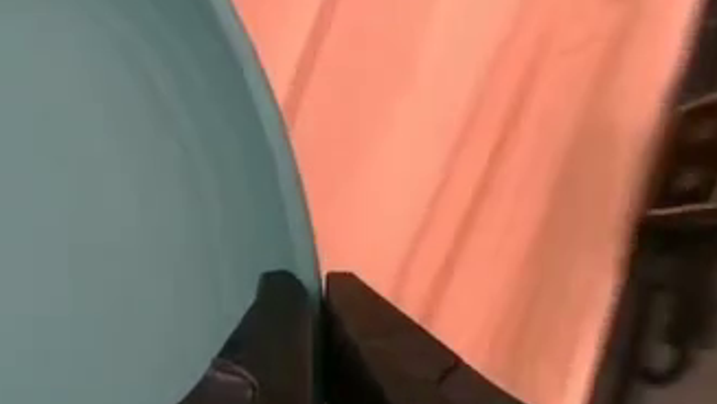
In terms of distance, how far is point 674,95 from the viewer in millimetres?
290

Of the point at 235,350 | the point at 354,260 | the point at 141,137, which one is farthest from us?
the point at 354,260

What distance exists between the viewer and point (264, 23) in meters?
0.27

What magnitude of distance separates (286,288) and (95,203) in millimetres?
49

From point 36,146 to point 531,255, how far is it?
0.19 m

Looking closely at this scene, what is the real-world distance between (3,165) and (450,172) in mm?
174

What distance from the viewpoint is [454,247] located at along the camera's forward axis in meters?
0.27

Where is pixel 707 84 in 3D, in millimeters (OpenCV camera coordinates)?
(131, -45, 292)

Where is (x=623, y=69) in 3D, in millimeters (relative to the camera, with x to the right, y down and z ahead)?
(100, -51, 289)

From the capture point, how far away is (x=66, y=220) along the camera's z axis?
0.13 metres

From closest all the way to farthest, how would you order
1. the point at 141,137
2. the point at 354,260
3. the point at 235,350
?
the point at 235,350 < the point at 141,137 < the point at 354,260

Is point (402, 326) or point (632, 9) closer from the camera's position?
point (402, 326)

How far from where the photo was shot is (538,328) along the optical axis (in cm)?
26.7

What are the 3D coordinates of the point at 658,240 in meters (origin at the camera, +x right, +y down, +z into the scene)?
(0.106, 0.014, 0.275)

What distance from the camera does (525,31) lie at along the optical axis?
0.28m

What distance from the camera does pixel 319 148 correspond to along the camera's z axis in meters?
0.26

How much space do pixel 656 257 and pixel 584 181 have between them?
0.04m

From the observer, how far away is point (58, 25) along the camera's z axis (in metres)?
0.12

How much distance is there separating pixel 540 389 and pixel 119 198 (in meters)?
0.19

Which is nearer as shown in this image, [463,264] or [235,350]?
[235,350]

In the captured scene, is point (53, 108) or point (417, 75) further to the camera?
point (417, 75)

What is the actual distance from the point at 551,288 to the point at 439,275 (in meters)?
0.04

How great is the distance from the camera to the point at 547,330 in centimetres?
26.8
